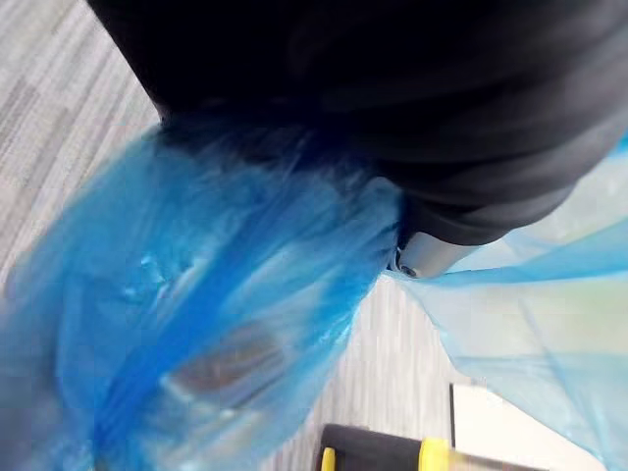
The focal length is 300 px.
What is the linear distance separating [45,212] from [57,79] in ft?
0.842

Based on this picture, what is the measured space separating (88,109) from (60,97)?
1.84 inches

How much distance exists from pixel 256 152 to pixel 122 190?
0.161 feet

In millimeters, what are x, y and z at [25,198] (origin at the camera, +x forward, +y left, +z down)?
(505, 514, -81)

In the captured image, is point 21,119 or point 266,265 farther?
point 21,119

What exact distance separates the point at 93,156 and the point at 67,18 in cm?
27.7

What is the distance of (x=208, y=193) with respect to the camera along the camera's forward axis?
2.60 inches

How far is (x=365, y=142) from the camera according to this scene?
63 millimetres

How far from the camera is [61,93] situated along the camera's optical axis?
1.824ft

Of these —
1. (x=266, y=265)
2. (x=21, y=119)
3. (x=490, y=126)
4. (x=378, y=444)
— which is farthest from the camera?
(x=378, y=444)

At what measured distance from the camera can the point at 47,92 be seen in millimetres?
539

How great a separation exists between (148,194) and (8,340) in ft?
0.475

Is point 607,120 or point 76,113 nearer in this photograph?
point 607,120

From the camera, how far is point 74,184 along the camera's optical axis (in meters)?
0.562

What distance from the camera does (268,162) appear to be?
62 mm

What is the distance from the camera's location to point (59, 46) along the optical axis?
1.829ft

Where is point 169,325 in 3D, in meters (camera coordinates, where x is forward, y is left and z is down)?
(0.085, 0.044, 0.023)

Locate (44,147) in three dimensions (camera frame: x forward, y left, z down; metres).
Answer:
(0.531, 0.503, -0.178)

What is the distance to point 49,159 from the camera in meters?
0.536

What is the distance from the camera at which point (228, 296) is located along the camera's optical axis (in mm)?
74

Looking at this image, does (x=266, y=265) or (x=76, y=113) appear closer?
(x=266, y=265)

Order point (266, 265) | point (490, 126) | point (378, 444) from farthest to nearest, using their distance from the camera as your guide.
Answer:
point (378, 444) > point (266, 265) > point (490, 126)

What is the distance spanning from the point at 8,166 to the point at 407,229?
70.4 cm
